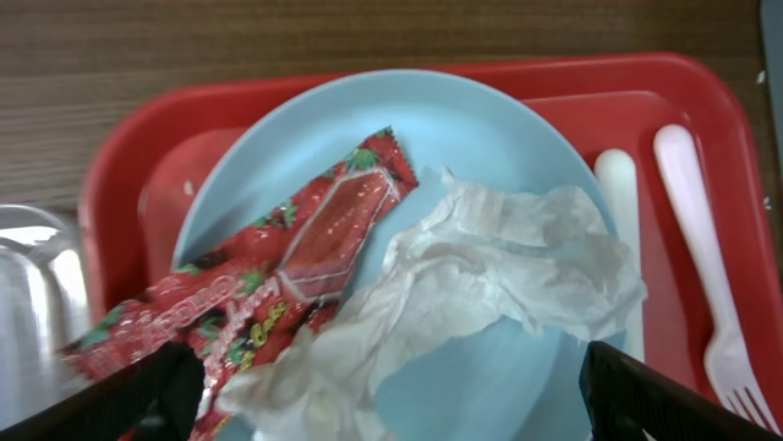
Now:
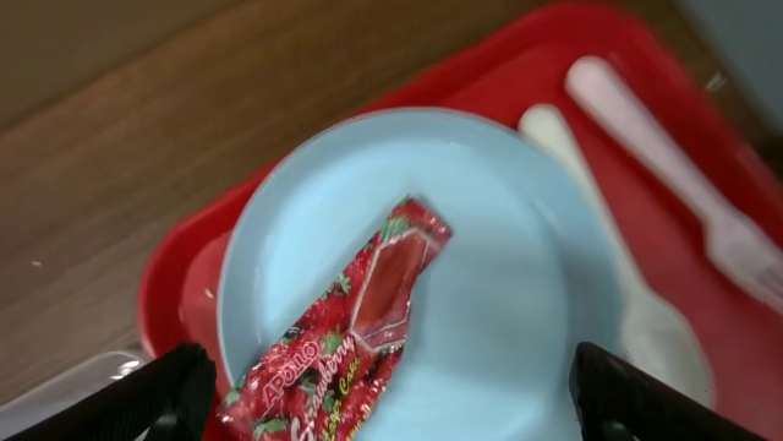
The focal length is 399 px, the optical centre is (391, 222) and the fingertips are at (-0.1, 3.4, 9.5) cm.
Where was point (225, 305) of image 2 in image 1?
[200, 210]
